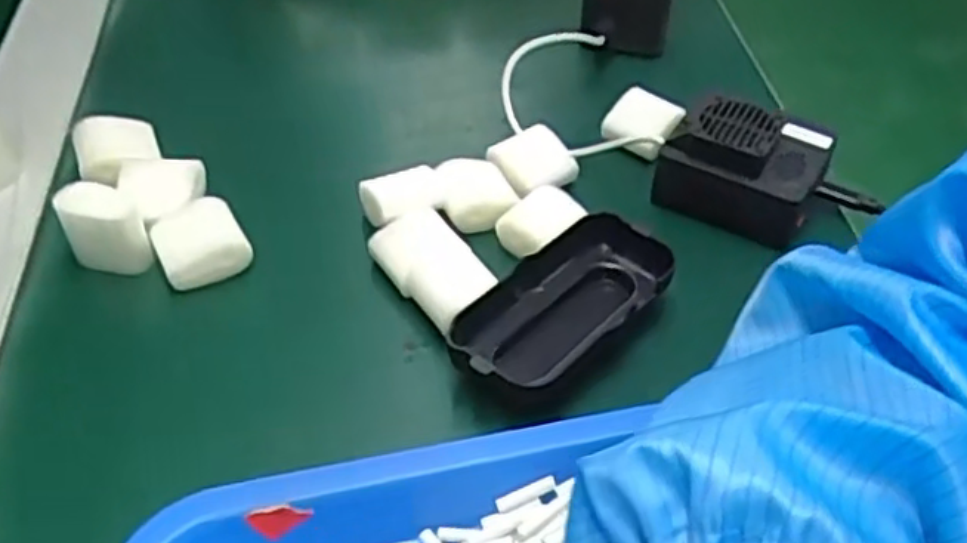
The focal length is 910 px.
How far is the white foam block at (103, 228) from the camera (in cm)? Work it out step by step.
Endpoints: (83, 180), (123, 276)
True span ~ 4.6 cm
Span in the image = sqrt((123 - 83)**2 + (276 - 180)**2) = 104 px
Depth = focal length * true span / span in the image = 910 * 4.6 / 104 = 40.2 cm
